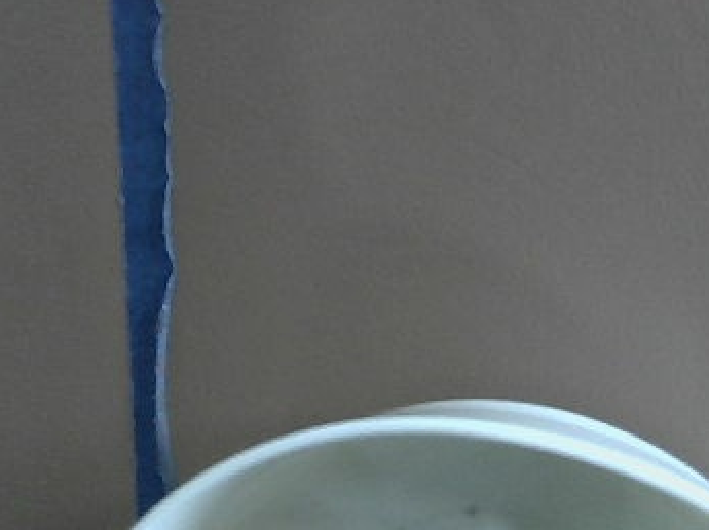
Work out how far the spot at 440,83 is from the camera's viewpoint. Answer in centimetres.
Approximately 15.6 centimetres.
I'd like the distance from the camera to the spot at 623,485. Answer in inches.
Around 6.1 inches.
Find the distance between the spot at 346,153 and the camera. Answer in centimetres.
That's 16.2 centimetres.
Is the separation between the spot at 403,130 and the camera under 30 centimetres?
Yes.
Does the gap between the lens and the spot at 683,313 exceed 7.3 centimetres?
Yes.
